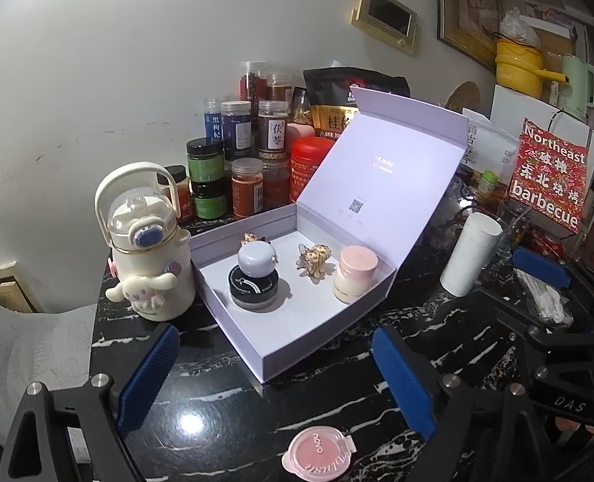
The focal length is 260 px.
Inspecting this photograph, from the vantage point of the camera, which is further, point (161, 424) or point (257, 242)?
point (257, 242)

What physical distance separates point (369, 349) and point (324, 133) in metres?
0.448

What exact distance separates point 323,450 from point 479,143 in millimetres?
769

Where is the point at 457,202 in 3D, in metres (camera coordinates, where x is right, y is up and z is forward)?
(0.313, 0.076, 0.440)

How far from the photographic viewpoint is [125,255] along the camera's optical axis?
235 mm

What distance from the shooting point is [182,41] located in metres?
0.409

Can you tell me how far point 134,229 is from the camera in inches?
8.50

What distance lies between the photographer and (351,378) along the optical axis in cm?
26.9

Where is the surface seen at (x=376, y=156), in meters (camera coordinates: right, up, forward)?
(0.135, 0.142, 0.410)

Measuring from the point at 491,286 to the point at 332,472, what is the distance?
17.85 inches

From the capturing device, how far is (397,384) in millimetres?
84

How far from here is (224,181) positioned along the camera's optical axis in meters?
0.500

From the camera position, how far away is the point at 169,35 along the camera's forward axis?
1.273ft

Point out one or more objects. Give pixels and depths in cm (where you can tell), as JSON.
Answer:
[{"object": "pink blush compact", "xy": [316, 454], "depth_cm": 17.3}, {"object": "gold hair clip", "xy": [314, 260], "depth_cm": 38.1}, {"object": "open lilac box", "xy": [285, 352], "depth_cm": 24.6}, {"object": "cartoon water bottle", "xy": [148, 250]}, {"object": "pink-lidded cream jar", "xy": [354, 276], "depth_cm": 32.5}, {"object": "grey cap", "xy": [257, 258], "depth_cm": 32.5}]

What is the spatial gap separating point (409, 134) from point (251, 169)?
0.285 meters

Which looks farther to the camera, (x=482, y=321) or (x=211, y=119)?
(x=211, y=119)

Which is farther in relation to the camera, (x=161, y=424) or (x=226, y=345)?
(x=226, y=345)

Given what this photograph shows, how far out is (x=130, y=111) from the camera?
445 millimetres
